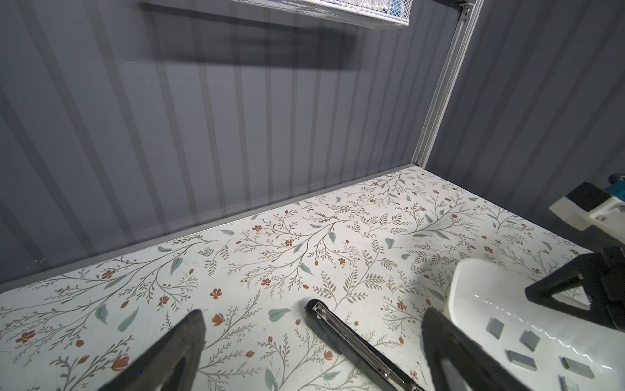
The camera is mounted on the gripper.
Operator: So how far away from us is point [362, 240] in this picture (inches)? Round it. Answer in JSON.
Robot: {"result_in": 18}
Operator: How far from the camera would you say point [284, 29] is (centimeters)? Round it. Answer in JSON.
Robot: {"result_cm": 39}
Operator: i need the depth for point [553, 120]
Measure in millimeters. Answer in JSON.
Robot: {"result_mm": 533}
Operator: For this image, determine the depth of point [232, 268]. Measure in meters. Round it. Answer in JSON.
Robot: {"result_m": 0.37}
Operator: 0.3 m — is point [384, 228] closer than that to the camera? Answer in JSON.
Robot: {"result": false}
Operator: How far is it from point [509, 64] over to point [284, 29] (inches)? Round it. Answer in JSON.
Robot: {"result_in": 24}
